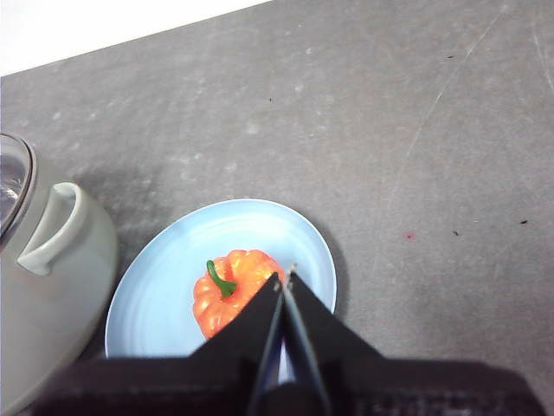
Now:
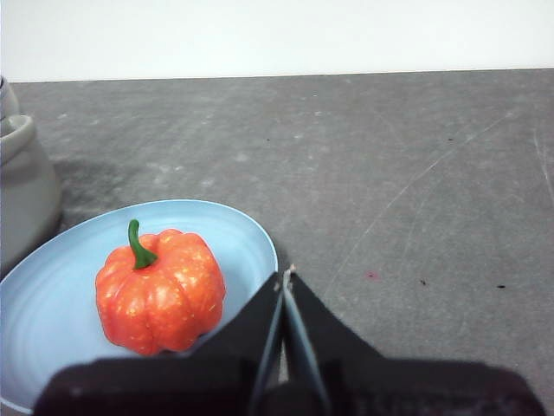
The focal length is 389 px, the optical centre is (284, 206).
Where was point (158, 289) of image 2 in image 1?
hidden
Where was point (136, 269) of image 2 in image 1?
[224, 298]
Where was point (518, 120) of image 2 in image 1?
[514, 14]
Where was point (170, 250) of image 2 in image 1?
[244, 274]
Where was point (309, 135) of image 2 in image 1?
[309, 84]
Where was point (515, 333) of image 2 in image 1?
[541, 265]
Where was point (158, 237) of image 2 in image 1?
[228, 262]
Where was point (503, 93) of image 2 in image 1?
out of view
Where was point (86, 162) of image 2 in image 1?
[108, 169]
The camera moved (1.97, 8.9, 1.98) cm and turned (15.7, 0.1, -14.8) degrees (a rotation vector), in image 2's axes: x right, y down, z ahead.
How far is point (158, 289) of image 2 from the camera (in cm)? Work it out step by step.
Same point in image 1: hidden, so can't triangulate
Depth ≈ 22.3 cm
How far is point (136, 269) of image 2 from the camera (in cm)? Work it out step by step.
Same point in image 1: (224, 298)
Lens distortion: small
Without the rotation = (224, 298) rotated by (-15.7, -0.1, 14.8) degrees = (178, 399)
Parallax in y = 399 - 269 = 130 px
Pixels from centre = 399 - 206 = 193 px
Depth = (focal length × move down - pixels from centre × move ahead) / parallax = (389 × 8.9 - 193 × 1.98) / 130 = (3462.1 - 382.14) / 130 = 3079.96 / 130 = 23.7 cm
